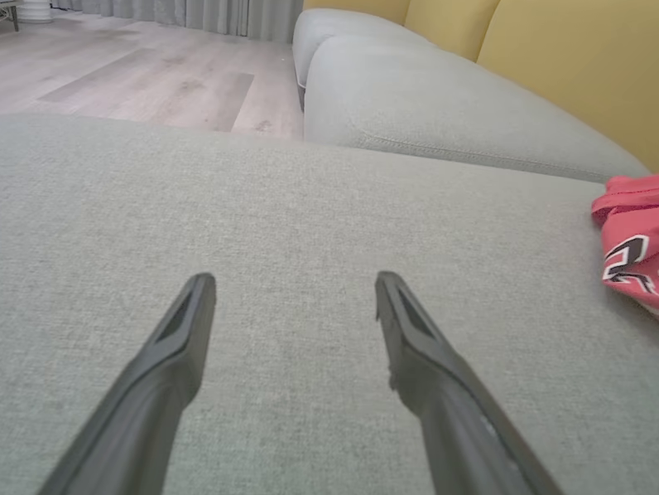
the surface at 439,57 distance to camera = 1.21 m
the surface at 276,128 distance to camera = 1.57 m
the surface at 52,269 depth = 0.19 m
